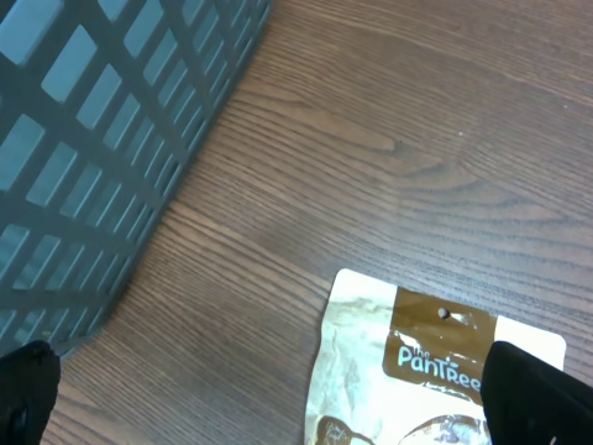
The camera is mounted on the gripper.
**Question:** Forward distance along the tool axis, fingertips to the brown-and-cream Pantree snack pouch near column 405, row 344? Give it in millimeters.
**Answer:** 131 mm in the pointing direction.

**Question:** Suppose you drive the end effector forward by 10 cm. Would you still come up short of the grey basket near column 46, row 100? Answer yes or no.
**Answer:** No.

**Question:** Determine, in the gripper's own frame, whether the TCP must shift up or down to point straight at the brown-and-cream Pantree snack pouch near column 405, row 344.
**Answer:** The gripper should go down.

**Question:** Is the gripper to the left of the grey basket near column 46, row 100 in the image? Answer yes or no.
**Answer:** No.

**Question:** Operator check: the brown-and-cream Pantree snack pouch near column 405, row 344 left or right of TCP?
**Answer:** That's right.

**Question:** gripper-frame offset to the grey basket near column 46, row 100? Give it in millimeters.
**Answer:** It's 75 mm to the left, 50 mm up and 73 mm forward.

